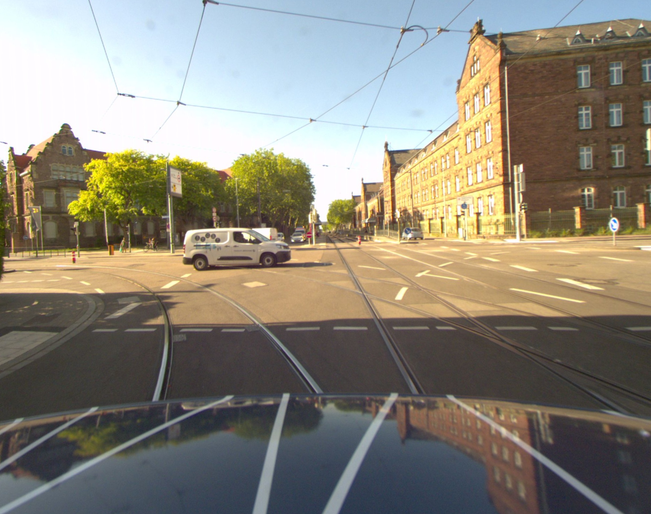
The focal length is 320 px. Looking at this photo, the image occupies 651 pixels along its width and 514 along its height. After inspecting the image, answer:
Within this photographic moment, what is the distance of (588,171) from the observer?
32613 mm

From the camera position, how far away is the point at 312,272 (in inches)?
491

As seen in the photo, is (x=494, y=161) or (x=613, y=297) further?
(x=494, y=161)

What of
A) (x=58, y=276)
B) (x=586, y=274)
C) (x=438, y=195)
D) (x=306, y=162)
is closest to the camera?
(x=586, y=274)

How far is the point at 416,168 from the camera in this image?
6435 cm

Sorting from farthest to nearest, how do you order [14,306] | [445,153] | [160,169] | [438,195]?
[438,195], [445,153], [160,169], [14,306]

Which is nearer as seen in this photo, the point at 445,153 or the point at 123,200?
the point at 123,200

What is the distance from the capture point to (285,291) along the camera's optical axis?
8772 millimetres

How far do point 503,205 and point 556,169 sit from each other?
5.58 meters

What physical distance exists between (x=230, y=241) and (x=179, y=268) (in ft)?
13.5

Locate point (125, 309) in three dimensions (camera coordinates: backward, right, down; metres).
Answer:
(-7.21, -4.83, 1.26)

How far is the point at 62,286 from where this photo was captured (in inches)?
439

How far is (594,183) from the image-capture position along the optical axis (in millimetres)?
32657

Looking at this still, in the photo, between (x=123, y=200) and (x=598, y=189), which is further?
(x=123, y=200)

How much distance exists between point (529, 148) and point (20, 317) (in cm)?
3843

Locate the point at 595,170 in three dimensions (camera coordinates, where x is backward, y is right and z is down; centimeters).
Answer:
(-3252, 2460, -813)

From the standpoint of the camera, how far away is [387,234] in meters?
42.6

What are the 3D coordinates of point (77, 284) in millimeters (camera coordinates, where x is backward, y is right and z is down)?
(-11617, -9858, 1097)

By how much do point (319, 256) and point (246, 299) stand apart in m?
11.4

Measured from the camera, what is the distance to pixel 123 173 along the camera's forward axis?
3304 cm

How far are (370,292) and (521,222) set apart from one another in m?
25.0

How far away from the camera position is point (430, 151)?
5704cm

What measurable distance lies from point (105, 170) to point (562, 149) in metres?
46.9
